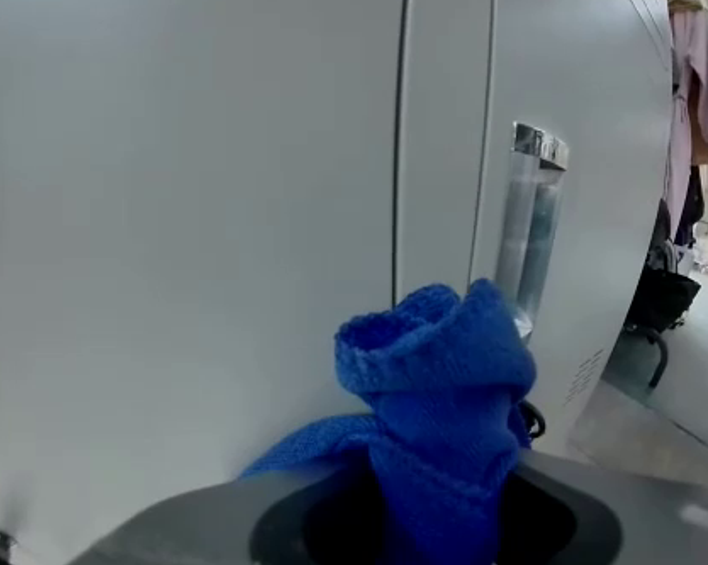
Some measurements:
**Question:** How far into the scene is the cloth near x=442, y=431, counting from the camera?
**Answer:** 6.2 centimetres.

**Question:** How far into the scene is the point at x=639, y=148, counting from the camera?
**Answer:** 9.4 centimetres.

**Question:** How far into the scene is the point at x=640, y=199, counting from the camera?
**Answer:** 11.2 centimetres.

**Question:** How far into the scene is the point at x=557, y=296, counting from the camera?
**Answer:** 10.9 centimetres.

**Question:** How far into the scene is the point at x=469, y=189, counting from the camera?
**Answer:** 7.3 centimetres.

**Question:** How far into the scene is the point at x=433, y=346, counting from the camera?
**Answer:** 6.7 centimetres.

